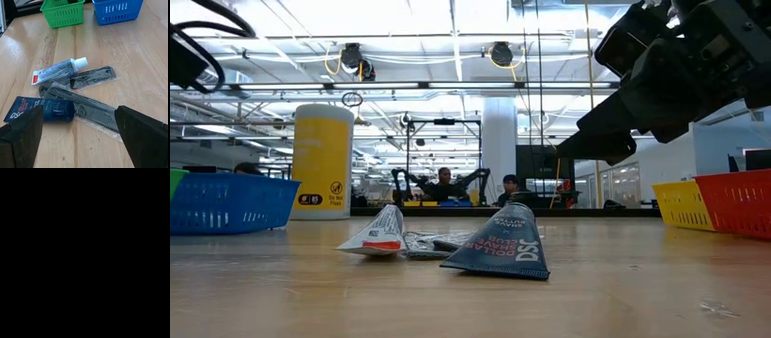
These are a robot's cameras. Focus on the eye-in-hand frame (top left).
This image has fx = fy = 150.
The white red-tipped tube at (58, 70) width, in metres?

0.026 metres

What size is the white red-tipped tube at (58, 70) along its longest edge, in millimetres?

100 millimetres

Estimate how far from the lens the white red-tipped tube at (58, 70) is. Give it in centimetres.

25.2 centimetres

